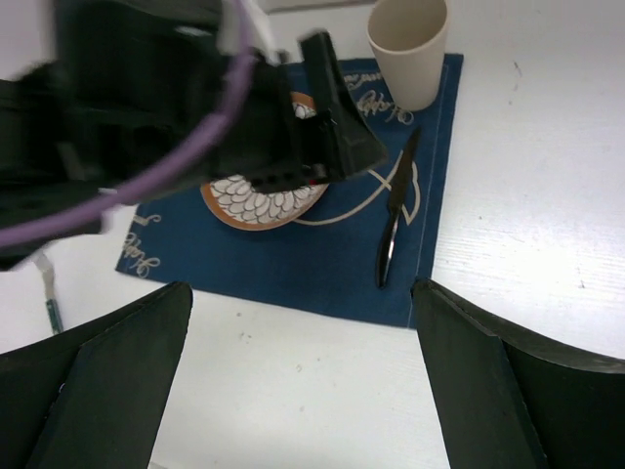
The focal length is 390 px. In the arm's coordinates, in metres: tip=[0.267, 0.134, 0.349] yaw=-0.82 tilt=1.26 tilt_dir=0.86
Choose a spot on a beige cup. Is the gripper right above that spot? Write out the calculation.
Beige cup: at (406, 29)
Spot straight below the gripper: (402, 350)
Offset right in the image ≈ 0.051 m
Offset up in the image ≈ 0.351 m
Image right, in the arm's axes = (cos(yaw), sin(yaw)) = (cos(-0.82), sin(-0.82)) = (0.682, -0.731)
Image up, in the arm's axes = (-sin(yaw), cos(yaw)) = (0.731, 0.682)
Move = offset right × image right + offset up × image up = 0.051 × (0.682, -0.731) + 0.351 × (0.731, 0.682) = (0.291, 0.202) m
Target = tip + move = (0.267, 0.134) + (0.291, 0.202) = (0.558, 0.336) m
Distance to move = √(0.291² + 0.202²) = 0.354 m
Lined up (within 0.02 m)? 0.354 ≥ 0.02, so no
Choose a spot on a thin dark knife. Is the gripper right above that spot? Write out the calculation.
Thin dark knife: at (402, 178)
Spot straight below the gripper: (402, 350)
Offset right in the image ≈ 0.021 m
Offset up in the image ≈ 0.206 m
Image right, in the arm's axes = (cos(yaw), sin(yaw)) = (cos(-0.82), sin(-0.82)) = (0.682, -0.731)
Image up, in the arm's axes = (-sin(yaw), cos(yaw)) = (0.731, 0.682)
Move = offset right × image right + offset up × image up = 0.021 × (0.682, -0.731) + 0.206 × (0.731, 0.682) = (0.165, 0.125) m
Target = tip + move = (0.267, 0.134) + (0.165, 0.125) = (0.432, 0.259) m
Distance to move = √(0.165² + 0.125²) = 0.207 m
Lined up (within 0.02 m)? 0.207 ≥ 0.02, so no
